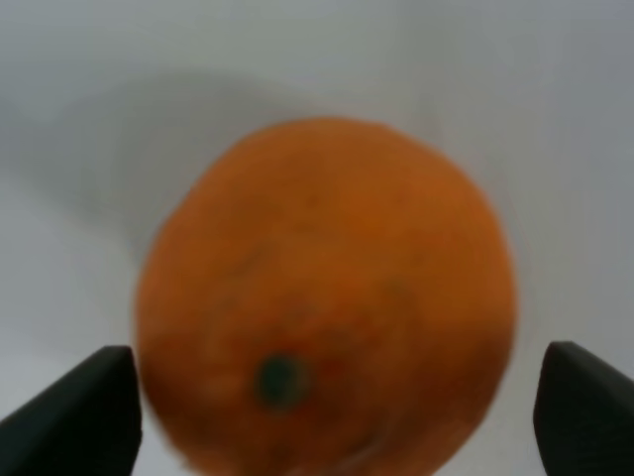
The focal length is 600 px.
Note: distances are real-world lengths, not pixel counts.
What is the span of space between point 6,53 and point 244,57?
65mm

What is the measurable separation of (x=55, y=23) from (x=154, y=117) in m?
0.036

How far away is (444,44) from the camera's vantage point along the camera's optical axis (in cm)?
16.3

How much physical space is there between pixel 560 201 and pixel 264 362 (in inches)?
4.03

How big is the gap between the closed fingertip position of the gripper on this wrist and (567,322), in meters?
0.080

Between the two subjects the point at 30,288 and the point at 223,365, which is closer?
the point at 223,365

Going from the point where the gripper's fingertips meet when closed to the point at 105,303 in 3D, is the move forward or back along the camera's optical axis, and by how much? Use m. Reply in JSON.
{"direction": "forward", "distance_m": 0.047}

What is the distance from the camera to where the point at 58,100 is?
0.166m

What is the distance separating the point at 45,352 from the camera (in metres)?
0.173

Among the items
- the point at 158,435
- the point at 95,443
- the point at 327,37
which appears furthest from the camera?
the point at 327,37

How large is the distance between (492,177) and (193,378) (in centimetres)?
10.1

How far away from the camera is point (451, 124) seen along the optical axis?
165mm

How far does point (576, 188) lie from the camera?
16.6cm

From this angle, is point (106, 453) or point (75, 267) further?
point (75, 267)

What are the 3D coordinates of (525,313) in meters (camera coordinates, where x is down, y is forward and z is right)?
(0.020, 0.170, 0.057)

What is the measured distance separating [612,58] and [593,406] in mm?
107

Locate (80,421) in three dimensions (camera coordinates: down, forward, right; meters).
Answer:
(0.027, 0.090, -0.036)

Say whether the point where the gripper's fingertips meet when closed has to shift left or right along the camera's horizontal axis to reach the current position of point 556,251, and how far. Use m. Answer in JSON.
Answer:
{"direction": "right", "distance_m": 0.062}

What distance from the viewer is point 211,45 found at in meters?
0.164

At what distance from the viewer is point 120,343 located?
0.564 feet

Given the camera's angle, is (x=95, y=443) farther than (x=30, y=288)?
No

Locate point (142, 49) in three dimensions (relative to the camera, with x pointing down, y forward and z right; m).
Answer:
(-0.052, 0.165, -0.049)

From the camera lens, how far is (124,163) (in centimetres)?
16.7

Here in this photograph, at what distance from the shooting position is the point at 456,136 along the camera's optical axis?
0.543 feet

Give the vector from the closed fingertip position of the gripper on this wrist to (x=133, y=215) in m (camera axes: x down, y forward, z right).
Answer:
(-0.037, 0.045, -0.056)

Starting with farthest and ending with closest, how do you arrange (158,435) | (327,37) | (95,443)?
1. (327,37)
2. (158,435)
3. (95,443)
